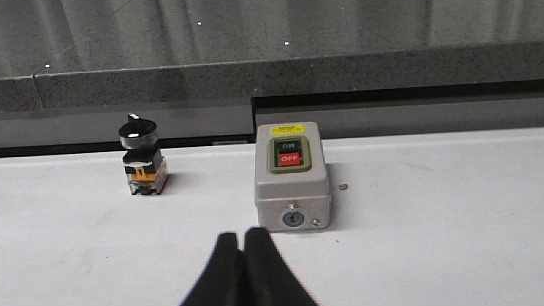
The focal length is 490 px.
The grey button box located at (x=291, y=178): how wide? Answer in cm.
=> about 5.7 cm
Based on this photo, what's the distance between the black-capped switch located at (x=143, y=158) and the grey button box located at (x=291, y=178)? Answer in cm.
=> about 14.5 cm
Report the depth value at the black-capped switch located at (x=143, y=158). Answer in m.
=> about 0.442 m
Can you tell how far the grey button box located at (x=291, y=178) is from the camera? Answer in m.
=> about 0.373 m
